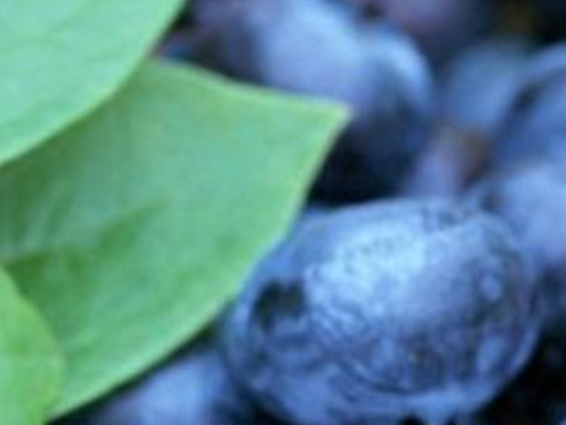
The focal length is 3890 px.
[request] Whats the length of the blueberry at x=383, y=319
Tell me briefly.
[reply] The object referred to as the blueberry at x=383, y=319 is roughly 1.5 centimeters long.
